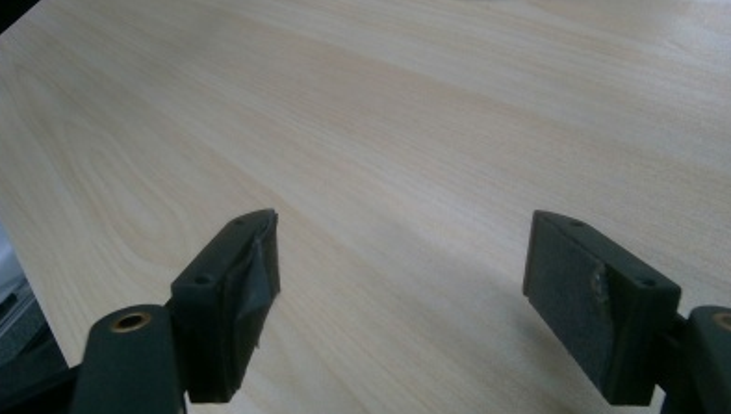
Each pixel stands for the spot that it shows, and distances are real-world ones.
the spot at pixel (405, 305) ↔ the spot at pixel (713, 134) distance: 11 cm
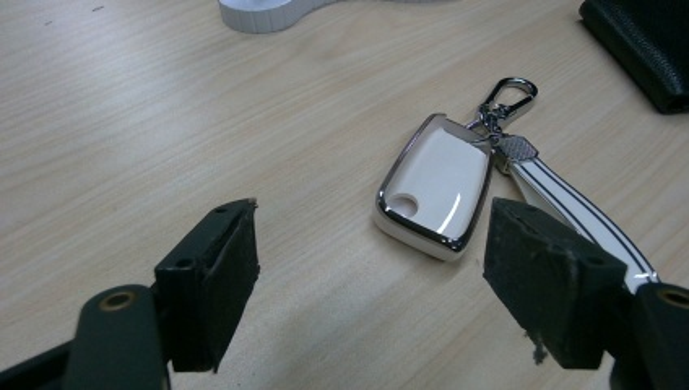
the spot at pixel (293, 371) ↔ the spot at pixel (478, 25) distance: 24 cm
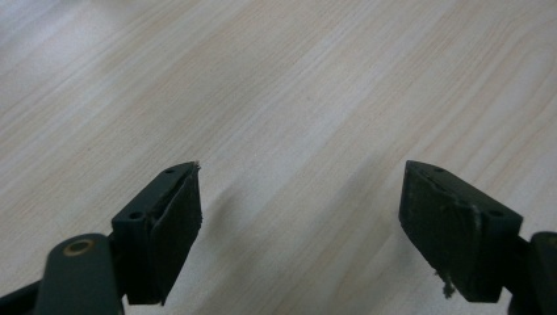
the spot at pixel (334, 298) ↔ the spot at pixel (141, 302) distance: 7 cm
